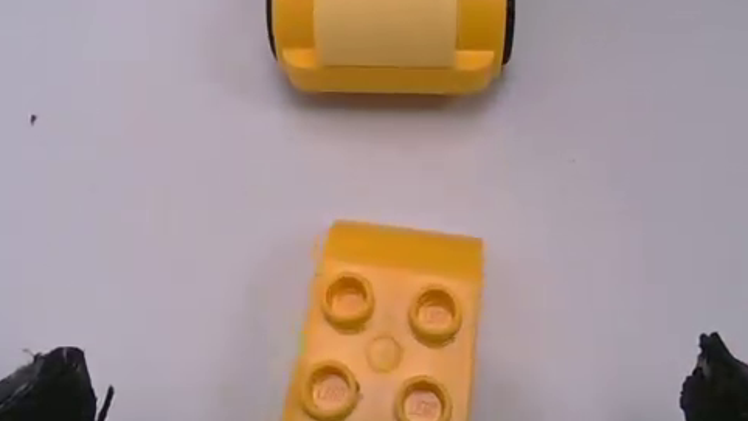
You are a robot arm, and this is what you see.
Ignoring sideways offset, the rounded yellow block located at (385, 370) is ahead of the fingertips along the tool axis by 0.2 inches.
